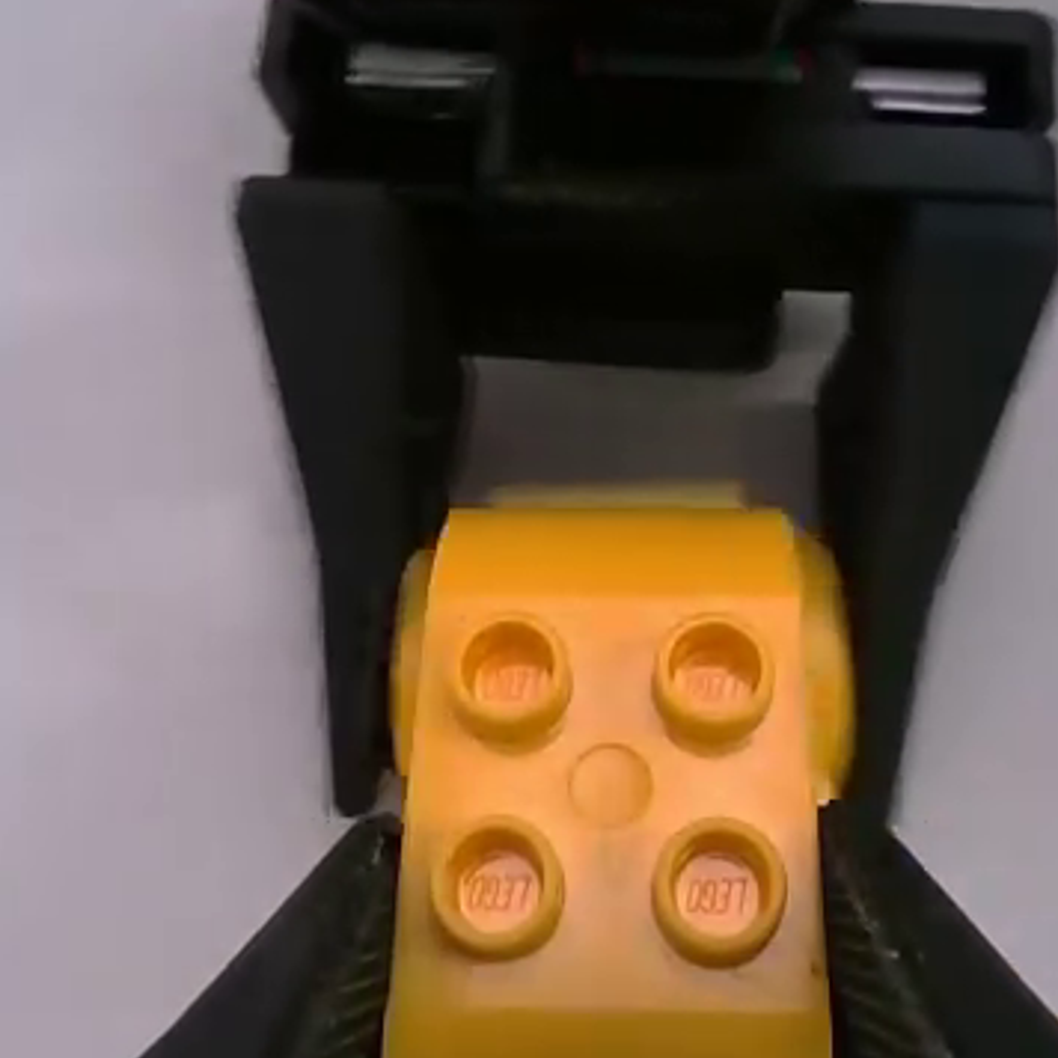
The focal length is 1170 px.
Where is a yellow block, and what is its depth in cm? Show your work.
Location: (622, 682)
Edges: (406, 827), (816, 840)
Size in pixels = sqrt((816 - 406)^2 + (840 - 827)^2) = 410 px
True size: about 3.1 cm
Distance = focal length * true size / size in pixels = 1170 * 3.1 / 410 = 8.8 cm
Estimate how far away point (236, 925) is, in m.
0.154
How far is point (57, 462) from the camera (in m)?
0.200
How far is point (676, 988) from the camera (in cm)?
8.3
